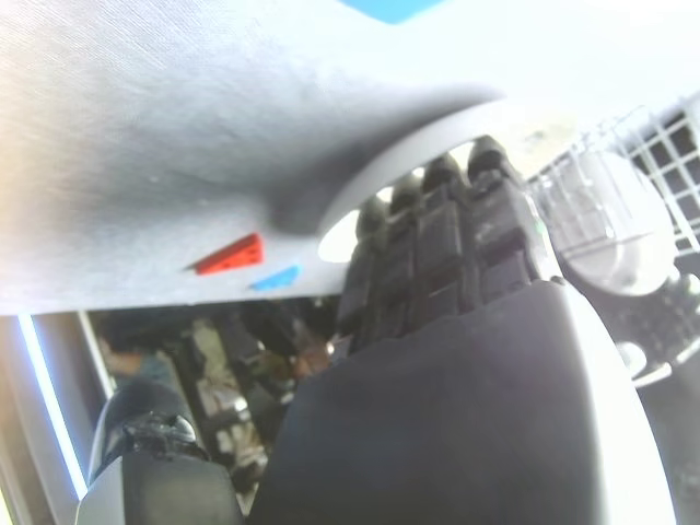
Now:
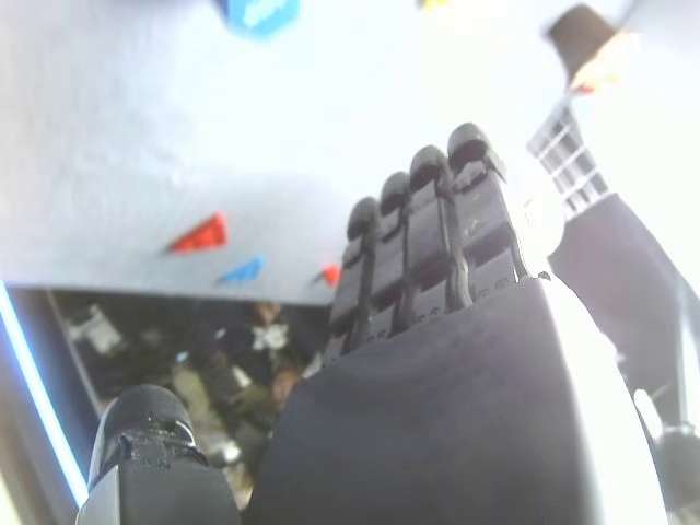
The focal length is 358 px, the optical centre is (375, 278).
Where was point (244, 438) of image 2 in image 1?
[256, 400]
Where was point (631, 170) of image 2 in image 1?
out of view
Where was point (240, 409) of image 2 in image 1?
[255, 371]
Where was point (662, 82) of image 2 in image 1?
out of view
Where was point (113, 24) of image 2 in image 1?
out of view
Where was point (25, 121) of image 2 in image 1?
out of view
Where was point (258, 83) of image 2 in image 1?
[336, 92]
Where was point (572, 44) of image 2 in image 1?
out of view
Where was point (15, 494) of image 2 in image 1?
[12, 497]
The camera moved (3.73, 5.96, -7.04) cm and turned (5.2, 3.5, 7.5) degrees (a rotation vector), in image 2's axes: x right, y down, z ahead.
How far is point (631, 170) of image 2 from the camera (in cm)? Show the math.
Same point in image 1: out of view, so can't triangulate
Depth ≈ 53.1 cm
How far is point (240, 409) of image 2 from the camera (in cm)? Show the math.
Same point in image 1: (255, 371)
Lens distortion: small
Without the rotation = (255, 371) rotated by (-5.2, -3.5, -7.5) degrees = (242, 426)
Parallax in y = 426 - 409 = 17 px
Pixels from centre = 426 - 278 = 148 px
Depth = (focal length * move down - pixels from centre * move ahead) / parallax = (358 * 5.96 - 148 * (-7.04)) / 17 = (2133.68 - (-1041.92)) / 17 = 3175.6 / 17 = 186.8 cm
